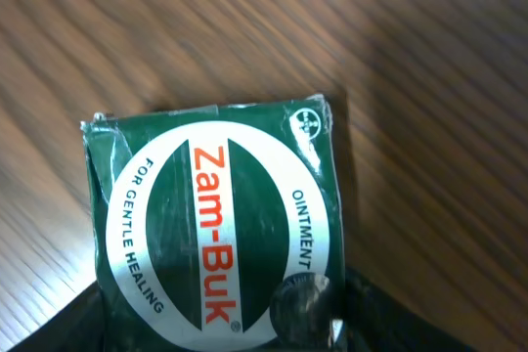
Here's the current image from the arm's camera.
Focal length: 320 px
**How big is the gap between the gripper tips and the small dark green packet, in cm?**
Measured from the fingertips, the small dark green packet is 3.5 cm away.

